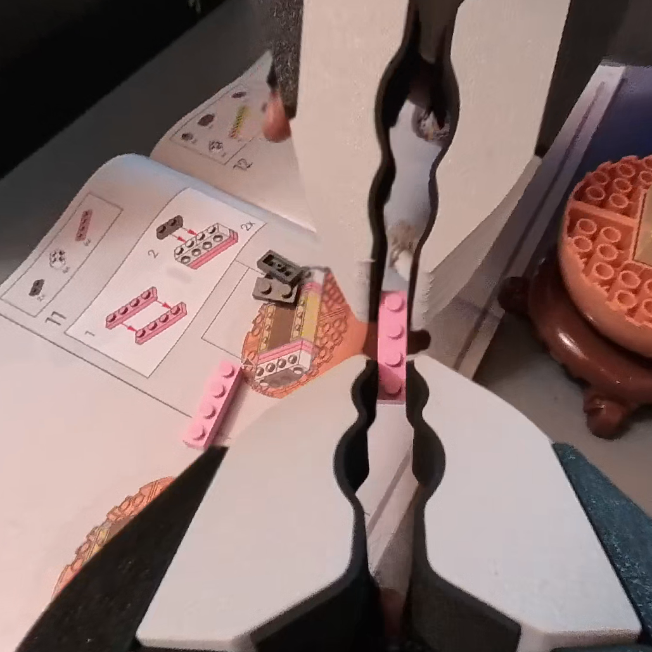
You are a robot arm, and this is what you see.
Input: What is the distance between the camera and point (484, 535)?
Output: About 7.1cm.
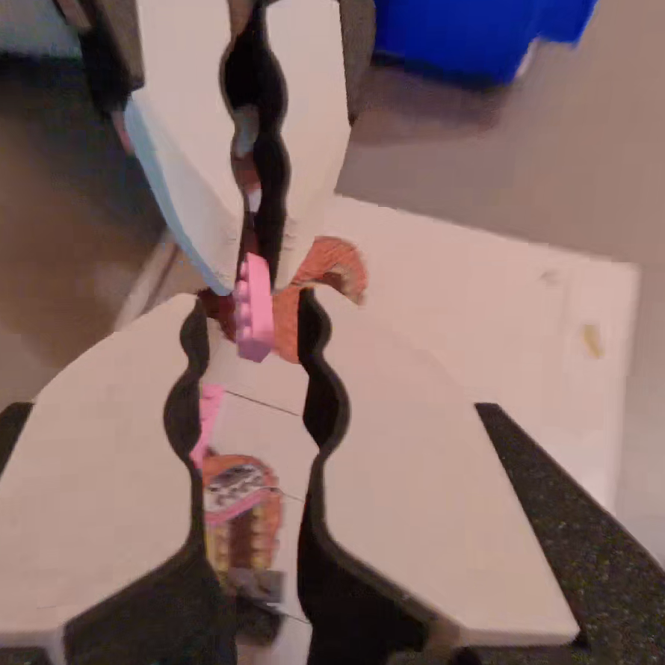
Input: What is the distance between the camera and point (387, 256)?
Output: About 24.0cm.
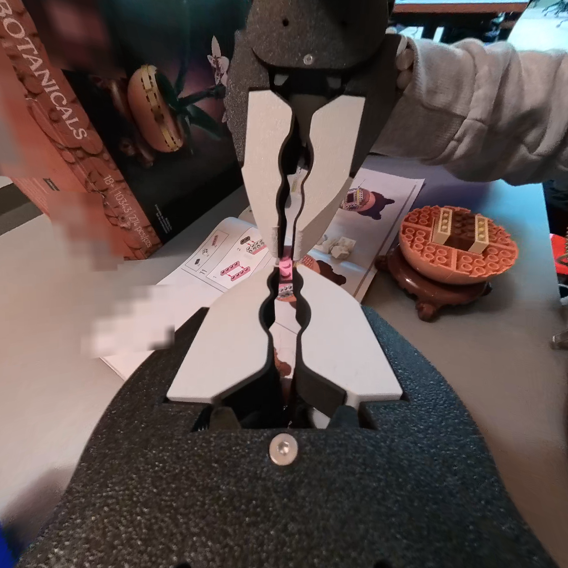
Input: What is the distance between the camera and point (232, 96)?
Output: About 13.5cm.
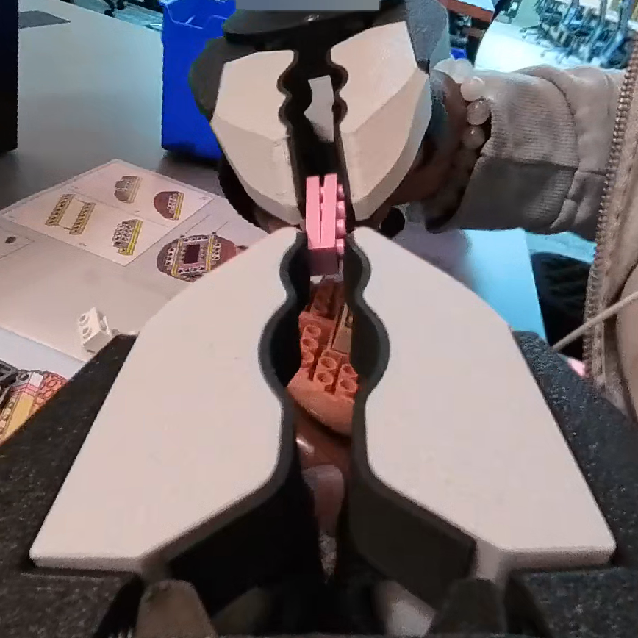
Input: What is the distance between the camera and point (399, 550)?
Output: About 7.3cm.
